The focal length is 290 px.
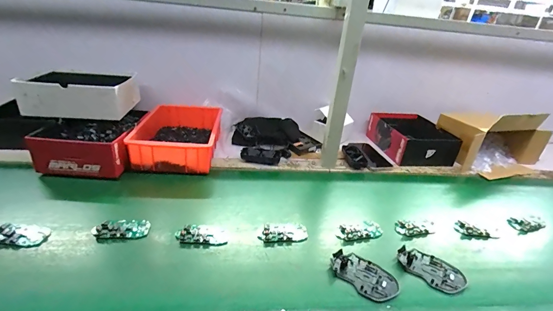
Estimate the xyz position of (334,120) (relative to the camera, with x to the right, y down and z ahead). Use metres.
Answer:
(0.152, -0.092, 0.767)

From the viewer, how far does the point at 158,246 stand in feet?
1.768

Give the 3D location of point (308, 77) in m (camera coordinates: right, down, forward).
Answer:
(0.125, -0.308, 1.157)

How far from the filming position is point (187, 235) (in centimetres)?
55.7

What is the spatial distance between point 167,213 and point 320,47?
818 millimetres

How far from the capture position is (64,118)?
2.567ft

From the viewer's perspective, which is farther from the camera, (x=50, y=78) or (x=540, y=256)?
(x=50, y=78)

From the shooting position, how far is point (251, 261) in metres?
0.526

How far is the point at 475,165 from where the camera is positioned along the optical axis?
90.1cm

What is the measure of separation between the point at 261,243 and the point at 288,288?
106mm

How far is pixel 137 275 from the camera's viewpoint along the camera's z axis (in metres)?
0.478

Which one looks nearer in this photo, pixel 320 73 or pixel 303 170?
pixel 303 170

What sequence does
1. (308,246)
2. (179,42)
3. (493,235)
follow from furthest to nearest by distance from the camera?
(179,42)
(493,235)
(308,246)

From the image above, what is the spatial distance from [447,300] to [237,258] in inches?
14.25

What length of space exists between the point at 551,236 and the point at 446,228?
25.3 cm

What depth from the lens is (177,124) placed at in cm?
97.0

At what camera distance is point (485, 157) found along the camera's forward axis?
0.947 m

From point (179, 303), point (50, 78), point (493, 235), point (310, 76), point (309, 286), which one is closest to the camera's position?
point (179, 303)

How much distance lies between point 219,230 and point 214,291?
5.38 inches

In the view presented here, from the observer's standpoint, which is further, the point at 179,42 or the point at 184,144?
the point at 179,42

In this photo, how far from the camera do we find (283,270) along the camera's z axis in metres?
0.518

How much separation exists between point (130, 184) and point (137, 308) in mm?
358

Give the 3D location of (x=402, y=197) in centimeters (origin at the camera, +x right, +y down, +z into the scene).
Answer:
(32.8, 11.1, 76.4)
